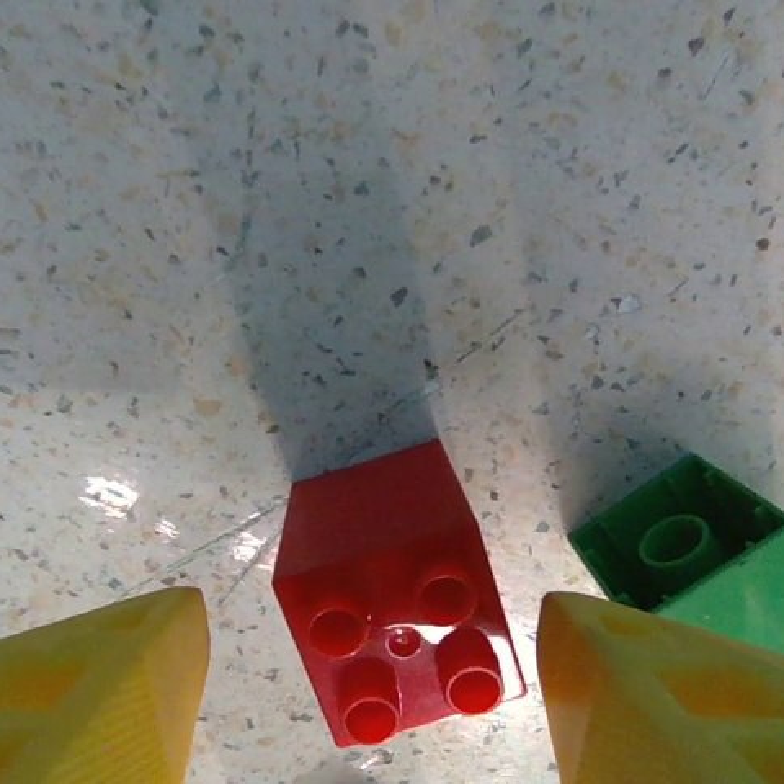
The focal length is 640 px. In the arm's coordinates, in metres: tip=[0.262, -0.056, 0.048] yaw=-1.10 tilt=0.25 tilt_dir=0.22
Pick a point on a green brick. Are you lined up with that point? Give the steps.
Green brick: at (706, 564)
Where the gripper would land: (371, 624)
Offset right in the image ≈ 0.059 m
Offset up in the image ≈ 0.000 m
Image right, in the arm's axes = (cos(yaw), sin(yaw)) = (cos(-1.10), sin(-1.10)) = (0.454, -0.891)
Image up, in the arm's axes = (-sin(yaw), cos(yaw)) = (0.891, 0.454)
Move = offset right * image right + offset up * image up = 0.059 * (0.454, -0.891) + 0.000 * (0.891, 0.454) = (0.027, -0.053) m
Goal = tip + move = (0.262, -0.056) + (0.027, -0.053) = (0.289, -0.109) m
Distance to move = sqrt(0.027^2 + (-0.053)^2) = 0.059 m
Lined up (within 0.02 m)? 0.059 >= 0.02, so no
